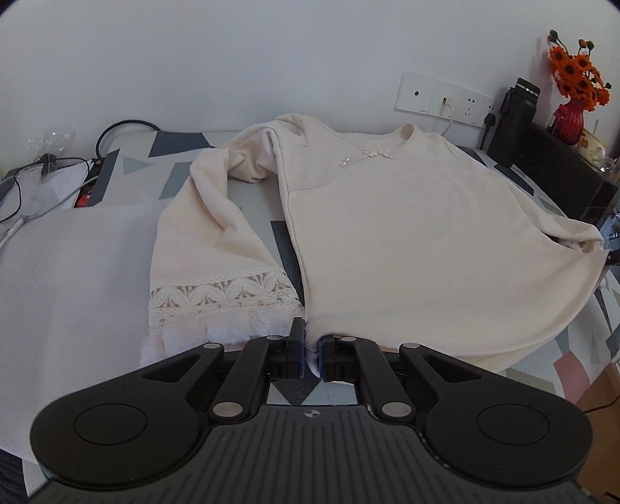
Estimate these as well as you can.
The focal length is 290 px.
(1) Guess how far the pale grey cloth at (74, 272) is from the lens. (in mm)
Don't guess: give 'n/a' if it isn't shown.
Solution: 224 millimetres
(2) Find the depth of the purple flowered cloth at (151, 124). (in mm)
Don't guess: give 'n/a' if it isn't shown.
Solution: n/a
